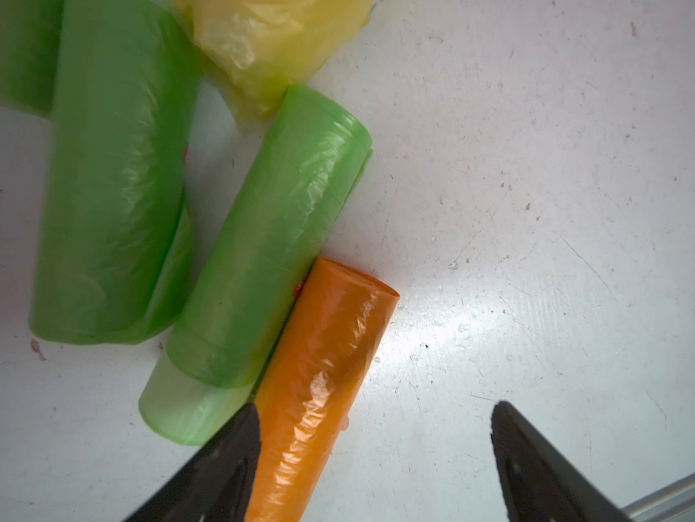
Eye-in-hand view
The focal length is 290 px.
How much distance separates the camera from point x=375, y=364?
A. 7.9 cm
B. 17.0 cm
B
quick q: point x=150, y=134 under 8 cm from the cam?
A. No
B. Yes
A
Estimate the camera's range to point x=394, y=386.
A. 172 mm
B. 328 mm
A
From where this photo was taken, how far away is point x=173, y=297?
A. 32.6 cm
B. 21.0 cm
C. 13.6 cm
C
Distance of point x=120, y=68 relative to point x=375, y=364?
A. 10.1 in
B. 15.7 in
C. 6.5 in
C
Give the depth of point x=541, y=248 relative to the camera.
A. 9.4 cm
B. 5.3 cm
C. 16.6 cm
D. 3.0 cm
C
